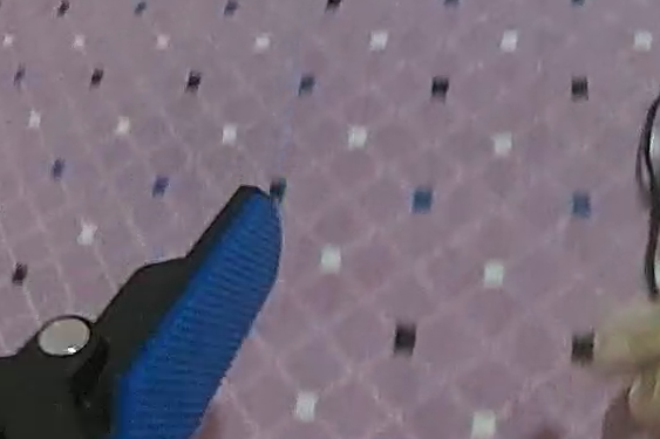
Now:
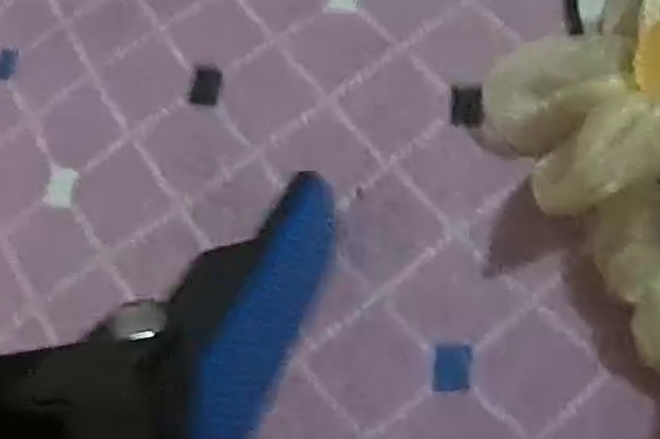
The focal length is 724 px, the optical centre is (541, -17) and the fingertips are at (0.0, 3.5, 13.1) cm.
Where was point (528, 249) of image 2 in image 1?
[625, 434]
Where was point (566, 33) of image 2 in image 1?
[647, 297]
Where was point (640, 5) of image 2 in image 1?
out of view
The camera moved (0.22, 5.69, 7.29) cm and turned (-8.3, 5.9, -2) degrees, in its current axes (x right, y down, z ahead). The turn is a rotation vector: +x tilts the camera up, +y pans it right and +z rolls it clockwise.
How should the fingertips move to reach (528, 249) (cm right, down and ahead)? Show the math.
In image 1: (625, 434)
Lens distortion: too large to triangulate
Estimated depth ≈ 12.1 cm
Right of the camera ≈ -0.2 cm
Down from the camera ≈ 4.7 cm
Offset = (right, down, depth) - fingertips = (-0.2, 4.7, 12.1) - (0.0, 3.5, 13.1) = (-0.2, 1.2, -1.0) cm
Would closing now pinch that exact spot? yes
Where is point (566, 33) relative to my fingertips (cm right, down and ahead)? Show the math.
In image 1: (647, 297)
Lens distortion: too large to triangulate
Estimated depth ≈ 15.1 cm
Right of the camera = (x - centre x) × depth / focal length = (566 - 541) × 15.1 / 724 = 0.5 cm
Down from the camera = (y - centre y) × depth / focal length = (33 - (-17)) × 15.1 / 724 = 1.0 cm
Offset = (right, down, depth) - fingertips = (0.5, 1.0, 15.1) - (0.0, 3.5, 13.1) = (0.5, -2.5, 2.0) cm
Would closing now pinch that exact spot? no
